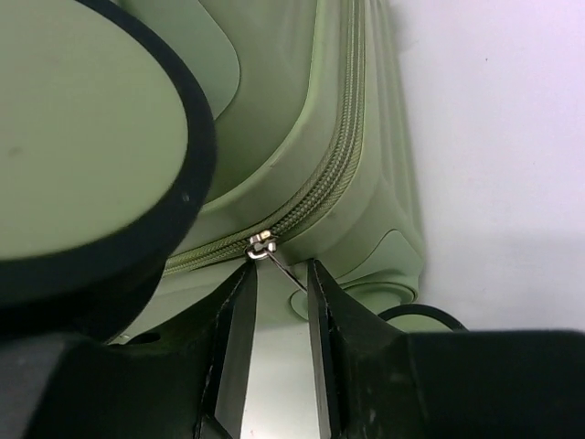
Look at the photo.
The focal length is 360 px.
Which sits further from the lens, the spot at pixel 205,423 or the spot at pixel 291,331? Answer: the spot at pixel 291,331
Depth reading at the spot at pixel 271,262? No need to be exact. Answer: 139 mm
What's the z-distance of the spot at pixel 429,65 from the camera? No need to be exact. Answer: 284 mm
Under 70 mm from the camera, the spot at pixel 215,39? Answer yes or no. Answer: no
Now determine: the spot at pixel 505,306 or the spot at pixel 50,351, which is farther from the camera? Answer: the spot at pixel 505,306
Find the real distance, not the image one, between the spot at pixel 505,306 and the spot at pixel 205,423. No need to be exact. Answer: 165 mm
